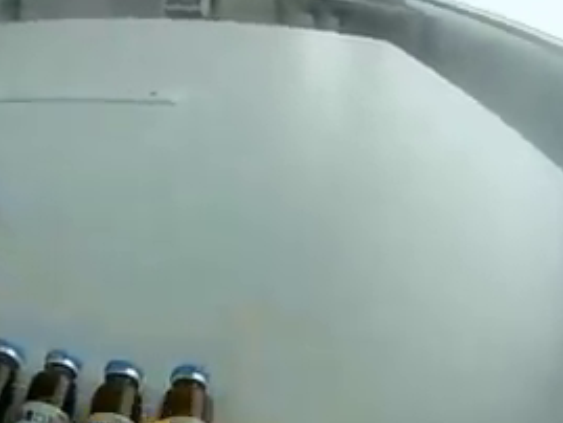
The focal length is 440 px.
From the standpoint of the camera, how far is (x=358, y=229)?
0.903 ft

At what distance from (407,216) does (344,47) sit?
62.9cm

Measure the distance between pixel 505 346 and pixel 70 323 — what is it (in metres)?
0.214

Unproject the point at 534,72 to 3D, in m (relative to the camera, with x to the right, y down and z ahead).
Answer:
(0.647, -0.337, 0.938)

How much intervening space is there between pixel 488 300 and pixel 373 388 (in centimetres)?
10.3

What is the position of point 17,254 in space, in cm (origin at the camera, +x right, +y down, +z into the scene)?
(-14.0, 2.3, 20.5)

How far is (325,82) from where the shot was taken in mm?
567

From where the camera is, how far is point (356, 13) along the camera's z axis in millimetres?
1451

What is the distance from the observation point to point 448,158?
16.01 inches

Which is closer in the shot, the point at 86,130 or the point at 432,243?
the point at 432,243

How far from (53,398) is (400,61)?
0.812m

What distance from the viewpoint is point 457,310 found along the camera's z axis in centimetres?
22.2

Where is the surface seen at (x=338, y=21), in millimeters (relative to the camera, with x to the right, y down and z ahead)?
(224, -673, 1483)

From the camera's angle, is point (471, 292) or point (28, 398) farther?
point (471, 292)

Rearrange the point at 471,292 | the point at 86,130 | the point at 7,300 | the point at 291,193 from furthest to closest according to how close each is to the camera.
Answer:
the point at 86,130
the point at 291,193
the point at 471,292
the point at 7,300

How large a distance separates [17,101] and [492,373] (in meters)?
0.481

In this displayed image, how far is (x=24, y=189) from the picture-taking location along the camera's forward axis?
0.848 feet

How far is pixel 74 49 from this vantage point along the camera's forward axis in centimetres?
60.7

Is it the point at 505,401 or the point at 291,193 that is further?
the point at 291,193

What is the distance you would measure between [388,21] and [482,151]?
3.928 feet

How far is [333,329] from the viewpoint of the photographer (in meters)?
0.200

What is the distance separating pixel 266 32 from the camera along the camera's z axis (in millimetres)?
862

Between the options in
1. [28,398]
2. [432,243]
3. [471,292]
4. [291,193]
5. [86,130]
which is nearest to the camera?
[28,398]
